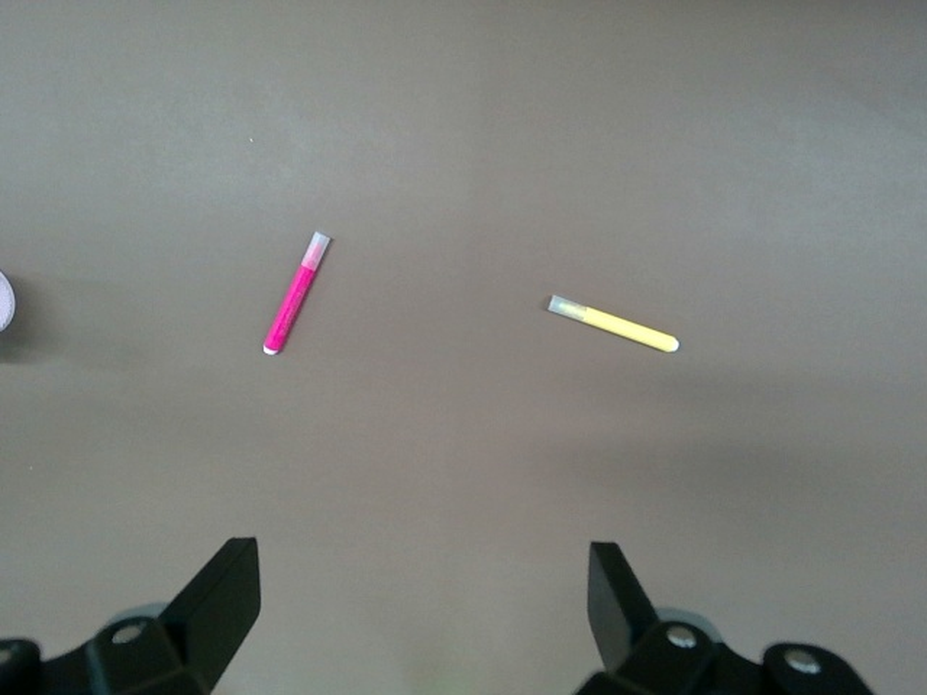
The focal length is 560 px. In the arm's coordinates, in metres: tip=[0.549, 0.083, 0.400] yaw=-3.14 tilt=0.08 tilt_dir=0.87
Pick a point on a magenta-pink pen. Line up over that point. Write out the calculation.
Magenta-pink pen: at (307, 268)
Where the gripper would land: (473, 337)
Offset right in the image: about -0.163 m
Offset up in the image: about 0.071 m
Image right, in the arm's axes = (cos(yaw), sin(yaw)) = (cos(-3.14), sin(-3.14)) = (-1.000, -0.002)
Image up, in the arm's axes = (-sin(yaw), cos(yaw)) = (0.002, -1.000)
Move = offset right * image right + offset up * image up = -0.163 * (-1.000, -0.002) + 0.071 * (0.002, -1.000) = (0.163, -0.071) m
Target = tip + move = (0.549, 0.083) + (0.163, -0.071) = (0.712, 0.012) m
Length of the move = sqrt(0.163^2 + (-0.071)^2) = 0.178 m
Already lined up (within 0.02 m)? 0.178 >= 0.02, so no
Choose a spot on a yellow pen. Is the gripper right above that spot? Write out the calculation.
Yellow pen: at (565, 307)
Where the gripper would land: (473, 337)
Offset right in the image: about 0.091 m
Offset up in the image: about 0.030 m
Image right, in the arm's axes = (cos(yaw), sin(yaw)) = (cos(-3.14), sin(-3.14)) = (-1.000, -0.002)
Image up, in the arm's axes = (-sin(yaw), cos(yaw)) = (0.002, -1.000)
Move = offset right * image right + offset up * image up = 0.091 * (-1.000, -0.002) + 0.030 * (0.002, -1.000) = (-0.091, -0.030) m
Target = tip + move = (0.549, 0.083) + (-0.091, -0.030) = (0.458, 0.053) m
Length of the move = sqrt((-0.091)^2 + (-0.030)^2) = 0.096 m
Lined up (within 0.02 m)? 0.096 >= 0.02, so no
